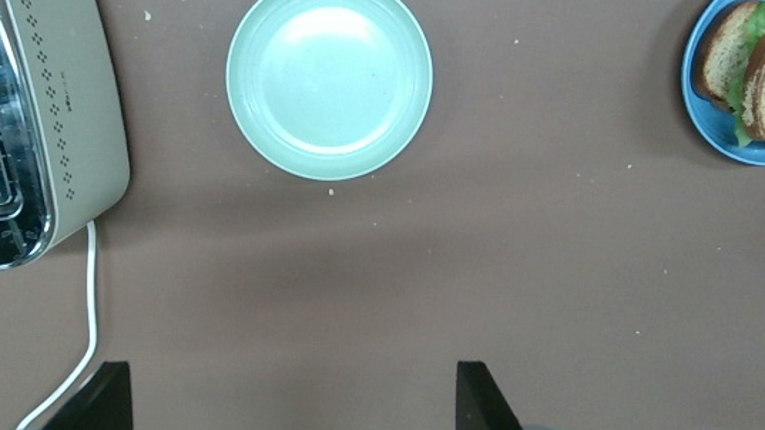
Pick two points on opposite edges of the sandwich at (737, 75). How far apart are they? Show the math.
Real size ≈ 12.8 cm
Endpoints: (737, 3), (737, 137)
Size in the image = 137 − 3 = 134 px
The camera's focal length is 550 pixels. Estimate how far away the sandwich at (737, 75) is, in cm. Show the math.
Distance = focal length × real size ÷ size in the image = 550 × 12.8 ÷ 134 = 52.5 cm
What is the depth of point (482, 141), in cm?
56.7
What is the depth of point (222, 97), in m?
0.557
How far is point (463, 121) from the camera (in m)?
0.563
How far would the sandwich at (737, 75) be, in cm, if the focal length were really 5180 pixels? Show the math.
Distance = focal length × real size ÷ size in the image = 5180 × 12.8 ÷ 134 = 494.8 cm
